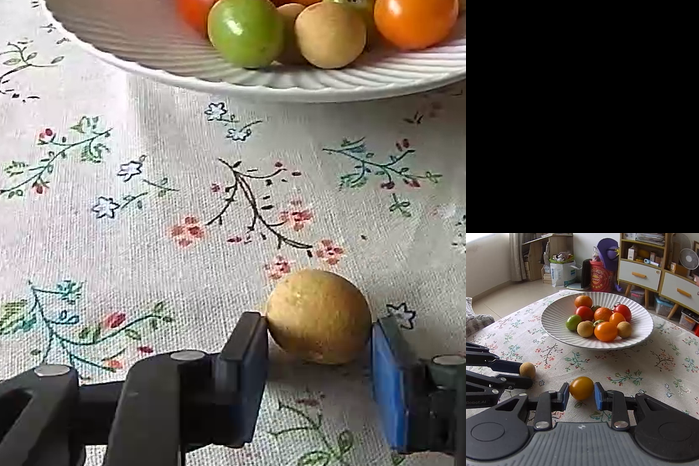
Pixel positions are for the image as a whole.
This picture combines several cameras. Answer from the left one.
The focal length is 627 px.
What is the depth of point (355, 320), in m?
0.15
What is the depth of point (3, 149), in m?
0.21
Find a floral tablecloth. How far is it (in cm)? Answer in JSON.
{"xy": [1, 159], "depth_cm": 20.6}
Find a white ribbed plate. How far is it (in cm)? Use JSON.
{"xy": [86, 8], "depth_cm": 22.3}
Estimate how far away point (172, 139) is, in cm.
22.1
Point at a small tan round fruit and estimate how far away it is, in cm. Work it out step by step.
Position in the image: (318, 318)
Edge pixels: (309, 362), (328, 272)
Apparent size = sqrt((328 - 309)**2 + (362 - 272)**2) = 92 px
True size ~ 2.4 cm
Depth = focal length * true size / apparent size = 627 * 2.4 / 92 = 16.4 cm
